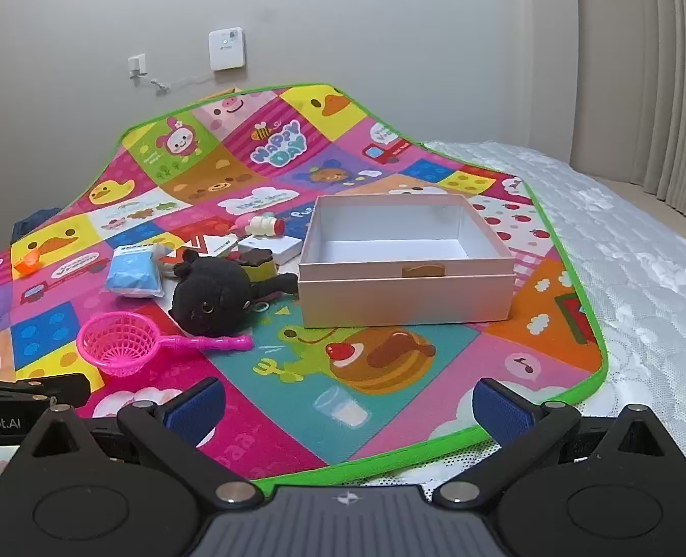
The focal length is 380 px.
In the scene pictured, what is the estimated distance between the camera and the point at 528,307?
357 mm

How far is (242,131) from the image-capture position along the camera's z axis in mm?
873

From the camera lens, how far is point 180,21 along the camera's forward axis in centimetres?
112.0

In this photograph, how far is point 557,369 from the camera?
0.28 m

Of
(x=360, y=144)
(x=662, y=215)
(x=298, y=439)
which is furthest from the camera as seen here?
(x=662, y=215)

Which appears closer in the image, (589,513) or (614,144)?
(589,513)

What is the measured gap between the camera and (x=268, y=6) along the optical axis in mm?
1118

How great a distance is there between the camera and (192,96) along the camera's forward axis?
50.53 inches

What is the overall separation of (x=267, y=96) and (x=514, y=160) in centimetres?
71.1

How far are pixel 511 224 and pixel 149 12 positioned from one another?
1.52 metres

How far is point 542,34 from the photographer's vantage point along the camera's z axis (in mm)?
1064

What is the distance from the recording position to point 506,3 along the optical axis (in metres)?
1.08

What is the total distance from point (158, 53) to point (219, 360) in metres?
1.44

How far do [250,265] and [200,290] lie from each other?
0.274 feet

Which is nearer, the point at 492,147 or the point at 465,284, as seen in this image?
the point at 465,284

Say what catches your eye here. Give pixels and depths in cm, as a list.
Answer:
- blue packet (134,273): 38.8 cm
- white quilted bed (648,303): 35.7 cm
- pink toy strainer (121,344): 31.7 cm
- black plush toy (213,296): 31.3 cm
- mat (521,369): 28.1 cm
- small white toy (266,225): 49.3 cm

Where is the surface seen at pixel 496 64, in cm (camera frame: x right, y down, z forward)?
(58.5, -82.9, 121.3)

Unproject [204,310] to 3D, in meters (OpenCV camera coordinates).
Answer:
(-0.119, 0.027, 0.311)
